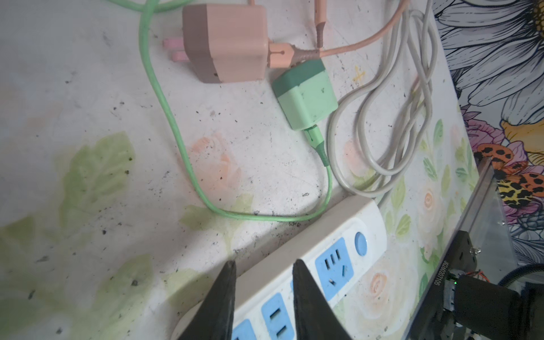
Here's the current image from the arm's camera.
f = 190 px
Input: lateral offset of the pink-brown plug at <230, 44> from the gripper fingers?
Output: Probably 1.9 cm to the left.
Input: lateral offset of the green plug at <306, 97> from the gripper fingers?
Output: Probably 3.2 cm to the right.
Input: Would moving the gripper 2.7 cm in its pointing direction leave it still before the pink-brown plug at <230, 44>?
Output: yes
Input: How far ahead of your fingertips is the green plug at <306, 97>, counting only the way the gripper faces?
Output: It's 9.7 cm.
